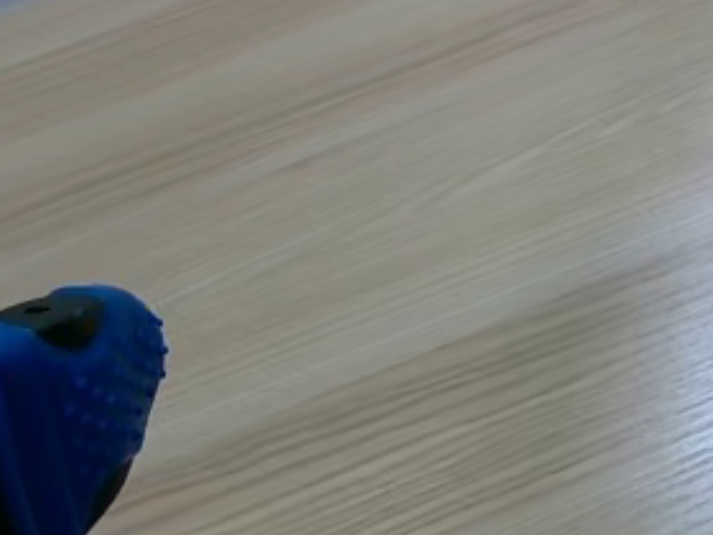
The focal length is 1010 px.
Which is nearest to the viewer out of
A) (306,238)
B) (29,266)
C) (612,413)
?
(612,413)

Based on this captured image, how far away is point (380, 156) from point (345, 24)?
4.56 inches

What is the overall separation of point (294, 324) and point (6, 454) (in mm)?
330

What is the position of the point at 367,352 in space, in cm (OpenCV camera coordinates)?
(0.5, 3.4, 39.9)

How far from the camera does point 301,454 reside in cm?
37.5

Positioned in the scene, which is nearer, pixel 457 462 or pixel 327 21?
pixel 457 462

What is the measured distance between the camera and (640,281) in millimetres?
384

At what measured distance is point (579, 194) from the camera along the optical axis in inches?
16.69

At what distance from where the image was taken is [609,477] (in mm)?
333

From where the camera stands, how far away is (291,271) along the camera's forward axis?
0.440 metres

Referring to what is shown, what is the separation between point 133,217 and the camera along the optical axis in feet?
1.614

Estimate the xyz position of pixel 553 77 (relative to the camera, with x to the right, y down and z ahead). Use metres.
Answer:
(0.096, -0.092, 0.479)

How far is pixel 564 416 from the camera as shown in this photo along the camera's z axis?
354 mm

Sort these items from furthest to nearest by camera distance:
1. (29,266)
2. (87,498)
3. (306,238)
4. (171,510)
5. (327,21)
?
(327,21)
(29,266)
(306,238)
(171,510)
(87,498)

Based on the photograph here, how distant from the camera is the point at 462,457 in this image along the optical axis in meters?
0.355

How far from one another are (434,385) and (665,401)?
3.43 inches

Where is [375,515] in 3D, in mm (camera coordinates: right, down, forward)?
(7, 87, 350)

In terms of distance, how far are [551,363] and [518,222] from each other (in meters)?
0.076

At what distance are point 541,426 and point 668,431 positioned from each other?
0.045 meters

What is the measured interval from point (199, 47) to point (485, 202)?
0.221 m

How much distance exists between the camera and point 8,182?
0.537 meters

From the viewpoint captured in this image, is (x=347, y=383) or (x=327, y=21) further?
(x=327, y=21)

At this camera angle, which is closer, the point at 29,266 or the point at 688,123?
the point at 688,123
